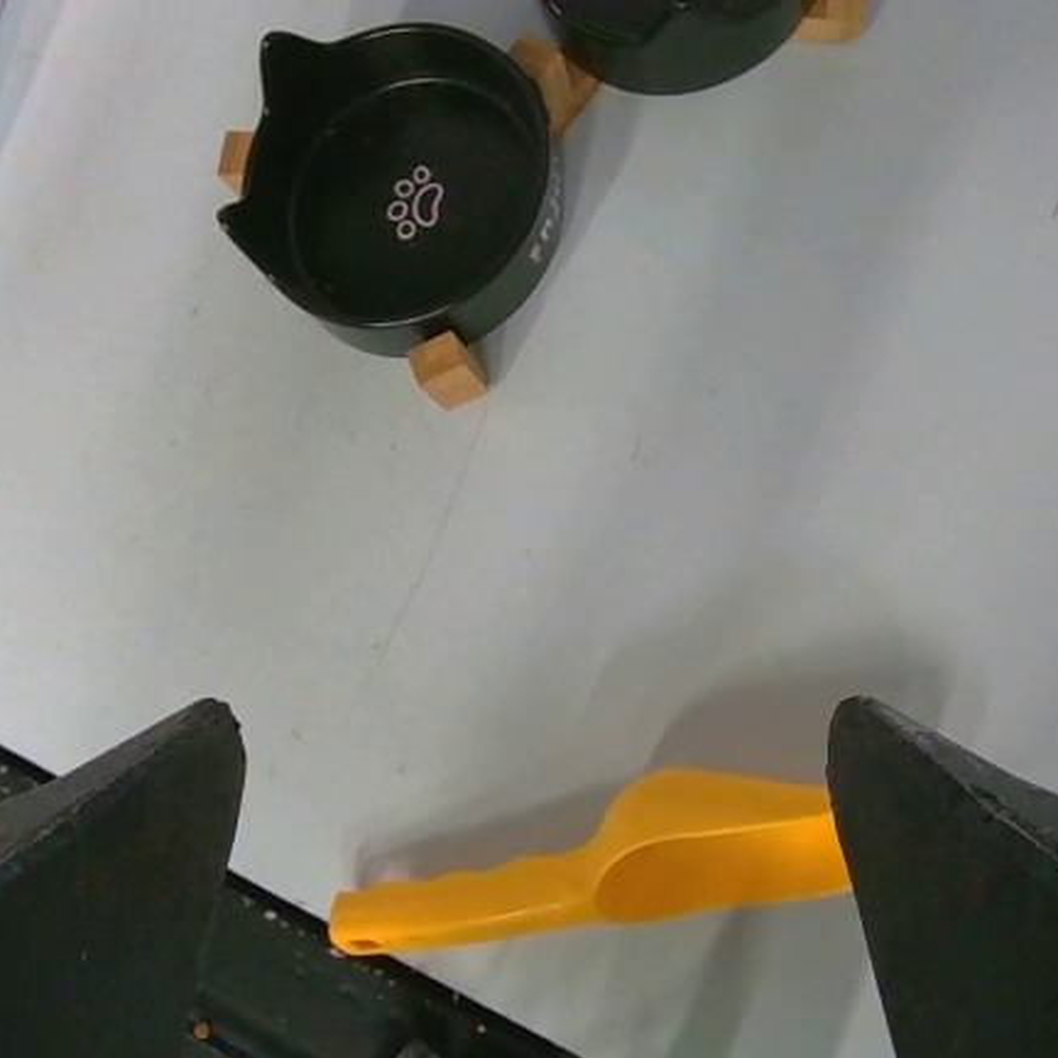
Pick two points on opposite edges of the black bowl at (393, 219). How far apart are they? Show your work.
Real size ≈ 13.2 cm
Opposite edges: (253, 149), (559, 227)
Size in pixels = √((559 − 253)² + (227 − 149)²) = 316 px
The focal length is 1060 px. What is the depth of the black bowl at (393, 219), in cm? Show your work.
Distance from the camera = focal length × real size / size in pixels = 1060 × 13.2 / 316 = 44.3 cm
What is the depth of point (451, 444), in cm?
45.1
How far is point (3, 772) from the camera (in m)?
0.479
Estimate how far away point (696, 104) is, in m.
0.444
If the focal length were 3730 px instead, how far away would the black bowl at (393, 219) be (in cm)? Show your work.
Distance from the camera = focal length × real size / size in pixels = 3730 × 13.2 / 316 = 155.8 cm
